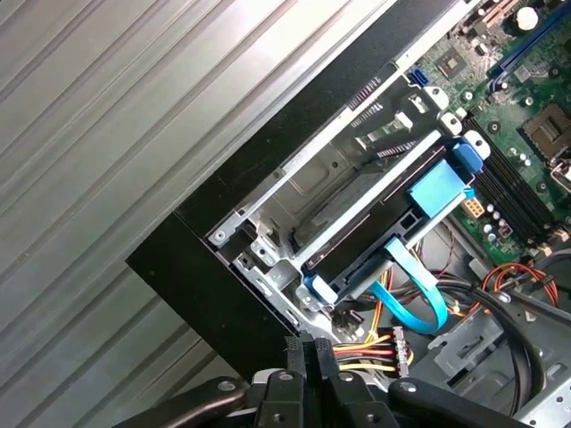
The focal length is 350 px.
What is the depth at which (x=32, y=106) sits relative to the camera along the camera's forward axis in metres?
0.333

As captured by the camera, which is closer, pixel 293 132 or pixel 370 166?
pixel 293 132

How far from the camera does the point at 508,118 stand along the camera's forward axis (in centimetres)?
33.2

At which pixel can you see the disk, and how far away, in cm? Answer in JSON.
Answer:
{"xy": [369, 236], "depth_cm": 19.7}

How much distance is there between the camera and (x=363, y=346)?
0.176 meters

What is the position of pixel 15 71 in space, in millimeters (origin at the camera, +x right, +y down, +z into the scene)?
(-255, -139, 329)

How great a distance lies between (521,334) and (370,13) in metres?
0.311

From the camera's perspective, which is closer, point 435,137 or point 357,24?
point 435,137

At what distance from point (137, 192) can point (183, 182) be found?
46mm

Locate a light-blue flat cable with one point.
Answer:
(436, 303)

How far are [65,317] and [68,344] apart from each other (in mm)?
28

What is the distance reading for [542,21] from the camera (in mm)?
322

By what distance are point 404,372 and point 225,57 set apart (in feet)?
0.999

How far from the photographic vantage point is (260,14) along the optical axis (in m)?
0.332

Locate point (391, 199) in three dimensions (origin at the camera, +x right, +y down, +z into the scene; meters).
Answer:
(0.059, -0.011, 0.196)

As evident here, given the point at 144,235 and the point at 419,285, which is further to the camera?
the point at 144,235

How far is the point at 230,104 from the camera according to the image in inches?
13.37

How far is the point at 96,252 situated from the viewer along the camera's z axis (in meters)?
0.350

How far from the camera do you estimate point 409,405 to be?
9.6cm
